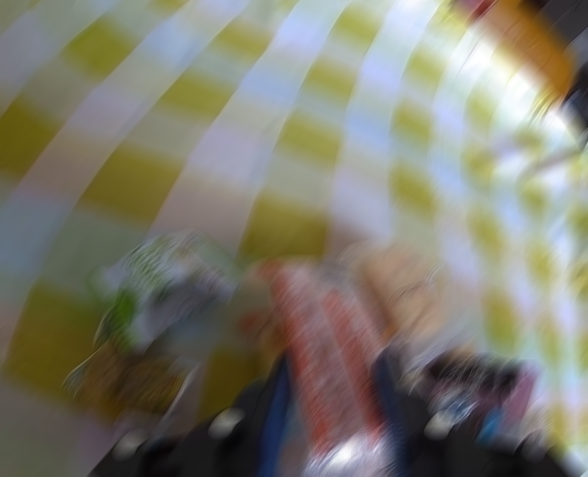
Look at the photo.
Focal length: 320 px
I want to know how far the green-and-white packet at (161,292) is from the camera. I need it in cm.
13.2 centimeters
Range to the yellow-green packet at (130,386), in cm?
10.5 centimeters
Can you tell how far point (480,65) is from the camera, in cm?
38.7 centimeters
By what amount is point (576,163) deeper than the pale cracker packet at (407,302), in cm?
23.4 centimeters
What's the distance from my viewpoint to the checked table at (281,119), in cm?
28.1 centimeters
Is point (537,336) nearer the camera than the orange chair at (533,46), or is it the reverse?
Point (537,336)
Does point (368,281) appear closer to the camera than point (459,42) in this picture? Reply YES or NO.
YES
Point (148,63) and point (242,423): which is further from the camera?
Point (148,63)
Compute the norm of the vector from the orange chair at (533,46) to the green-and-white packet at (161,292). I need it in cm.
149.5 centimeters
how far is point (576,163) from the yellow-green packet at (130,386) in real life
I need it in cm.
66.3 centimeters
